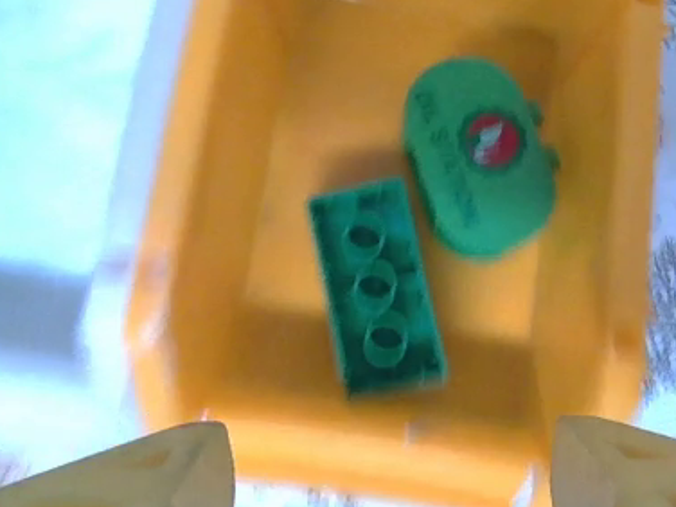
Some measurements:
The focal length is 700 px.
Input: When you look at this picture and think about how far things are from the camera, which would you say is nearer, the white bin at (40,24) or the green brick at (376,290)?
Output: green brick
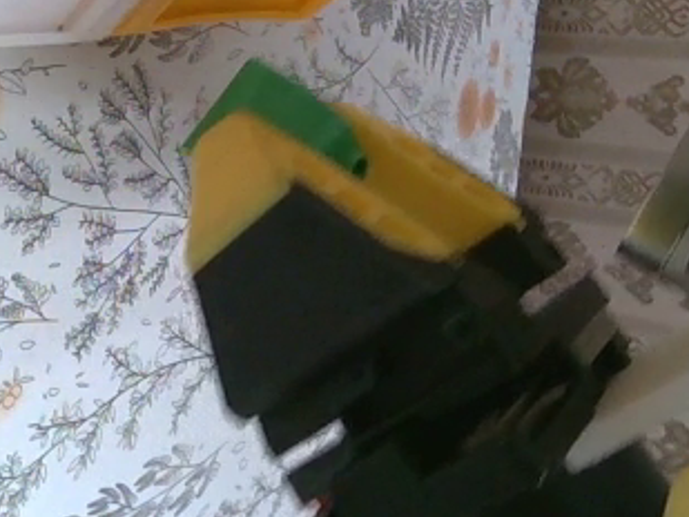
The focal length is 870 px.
Input: When you look at this picture and think about how far things are from the camera, which would you say is nearer, point (507,235) or point (197,457)?
Output: point (507,235)
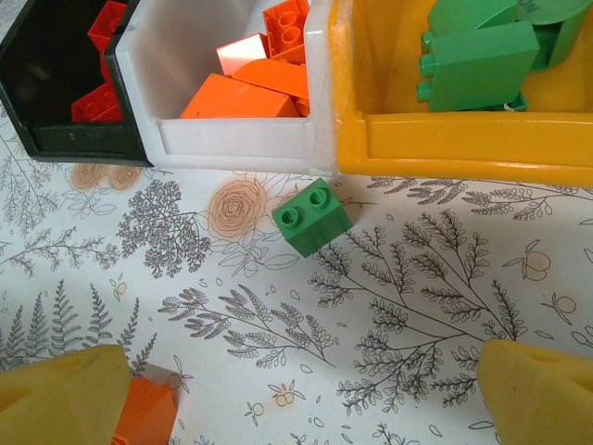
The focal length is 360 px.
Input: When you look at this picture and think about how far things are from the camera, which would you say is nearer, the black bin at (84,143) or point (283,339)?
Output: point (283,339)
